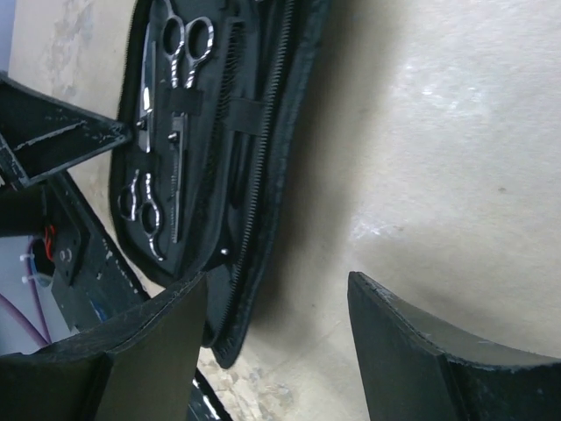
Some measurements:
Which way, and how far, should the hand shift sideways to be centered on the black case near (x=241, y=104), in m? 0.017 meters left
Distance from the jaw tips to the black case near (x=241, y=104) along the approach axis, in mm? around 84 millimeters
